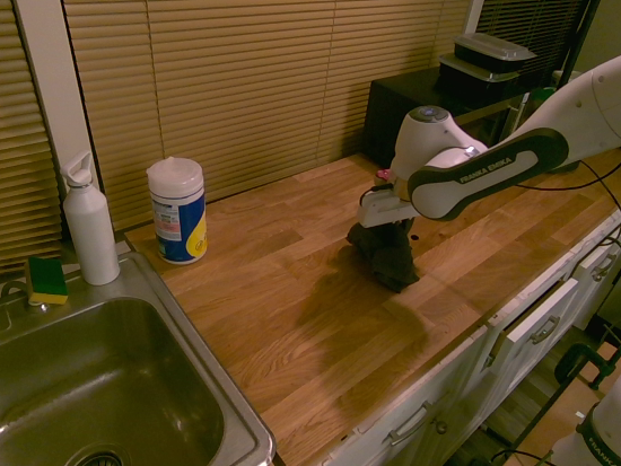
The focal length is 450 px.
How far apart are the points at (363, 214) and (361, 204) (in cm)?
2.3
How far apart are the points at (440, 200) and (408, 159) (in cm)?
13.2
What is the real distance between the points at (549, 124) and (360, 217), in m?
0.408
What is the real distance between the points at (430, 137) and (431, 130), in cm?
1.3
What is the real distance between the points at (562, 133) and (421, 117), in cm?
23.7
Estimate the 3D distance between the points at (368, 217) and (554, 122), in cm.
39.5
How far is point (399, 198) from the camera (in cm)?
89.2
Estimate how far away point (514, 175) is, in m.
0.630
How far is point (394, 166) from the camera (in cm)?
86.0
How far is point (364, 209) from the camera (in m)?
0.899
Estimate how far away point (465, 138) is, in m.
0.771
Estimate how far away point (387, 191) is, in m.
0.890
